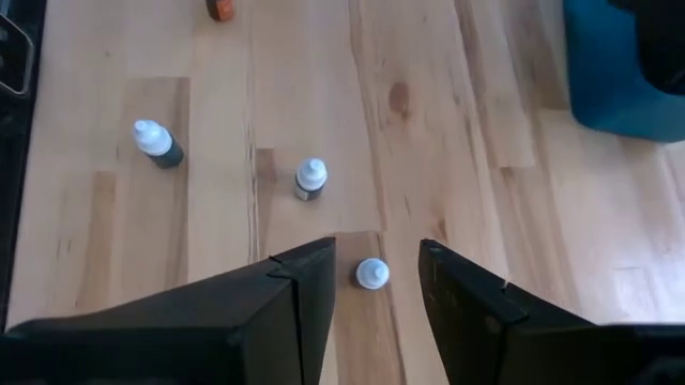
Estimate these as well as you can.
Shift needed to aim at the bottle at (x=155, y=142), excluding any forward motion?
Left 12.1 cm, then up 1.4 cm
From the fingertips, how far forward (along the gripper axis) is the bottle at (x=155, y=142)?
9.8 cm
Determine if the end effector, advanced 3.3 cm along its pointing direction, would still be short of the white cap at (x=371, y=268).
Yes
